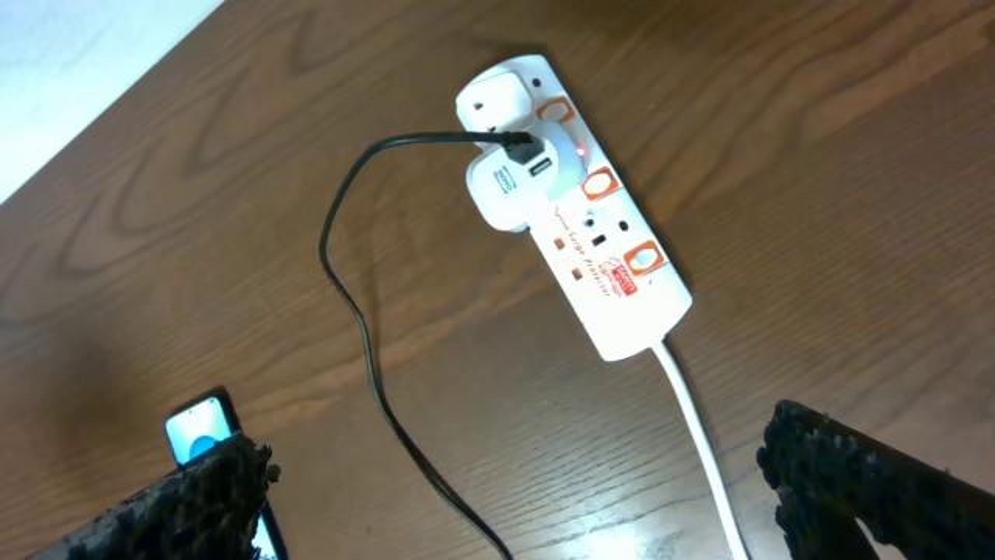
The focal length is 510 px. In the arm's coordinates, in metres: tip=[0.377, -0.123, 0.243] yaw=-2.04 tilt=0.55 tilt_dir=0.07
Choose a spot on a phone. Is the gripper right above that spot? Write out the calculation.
Phone: pixel (202, 422)
Going straight down, the gripper lands at: (605, 348)
Gap right in the picture: about -0.343 m
Gap up in the picture: about -0.081 m
Picture right, in the arm's axes = (cos(yaw), sin(yaw)) = (cos(-2.04), sin(-2.04)) = (-0.452, -0.892)
Picture up, in the arm's axes = (-sin(yaw), cos(yaw)) = (0.892, -0.452)
Move = gap right * picture right + gap up * picture up = -0.343 * (-0.452, -0.892) + (-0.081) * (0.892, -0.452) = (0.083, 0.343) m
Target = tip + move = (0.377, -0.123) + (0.083, 0.343) = (0.460, 0.220) m
Length of the move = sqrt(0.083^2 + 0.343^2) = 0.353 m
Lined up (within 0.02 m)? 0.353 >= 0.02, so no
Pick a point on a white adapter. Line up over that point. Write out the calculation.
White adapter: pixel (551, 192)
Going straight down, the gripper lands at: (605, 348)
Gap right in the picture: about -0.027 m
Gap up in the picture: about 0.092 m
Picture right, in the arm's axes = (cos(yaw), sin(yaw)) = (cos(-2.04), sin(-2.04)) = (-0.452, -0.892)
Picture up, in the arm's axes = (-sin(yaw), cos(yaw)) = (0.892, -0.452)
Move = gap right * picture right + gap up * picture up = -0.027 * (-0.452, -0.892) + 0.092 * (0.892, -0.452) = (0.094, -0.018) m
Target = tip + move = (0.377, -0.123) + (0.094, -0.018) = (0.471, -0.141) m
Length of the move = sqrt(0.094^2 + (-0.018)^2) = 0.096 m
Lined up to begin with (within 0.02 m)? 0.096 >= 0.02, so no
